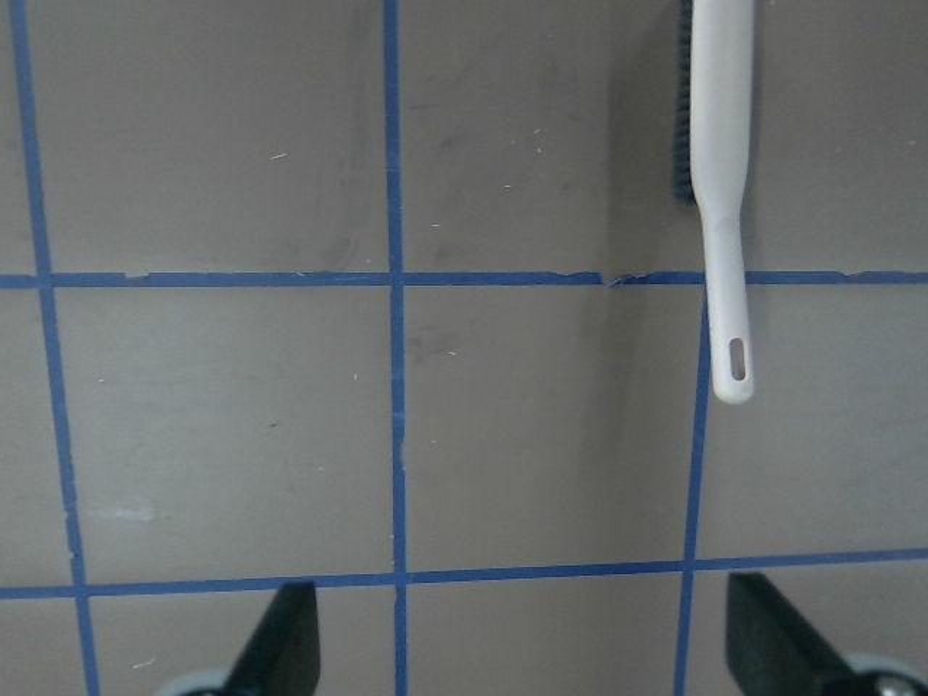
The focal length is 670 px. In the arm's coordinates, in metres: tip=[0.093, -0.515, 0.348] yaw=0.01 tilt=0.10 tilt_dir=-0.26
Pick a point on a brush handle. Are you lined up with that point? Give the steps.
Brush handle: at (717, 80)
Going straight down, the gripper lands at: (441, 367)
Gap right in the image ~ 0.179 m
Gap up in the image ~ 0.189 m
Image right, in the arm's axes = (cos(yaw), sin(yaw)) = (cos(0.01), sin(0.01)) = (1.000, 0.010)
Image up, in the arm's axes = (-sin(yaw), cos(yaw)) = (-0.010, 1.000)
Move = gap right * image right + gap up * image up = 0.179 * (1.000, 0.010) + 0.189 * (-0.010, 1.000) = (0.177, 0.191) m
New position = tip + move = (0.093, -0.515) + (0.177, 0.191) = (0.270, -0.324) m
Length of the move = sqrt(0.177**2 + 0.191**2) = 0.260 m
Lined up (within 0.02 m)? 0.260 >= 0.02, so no
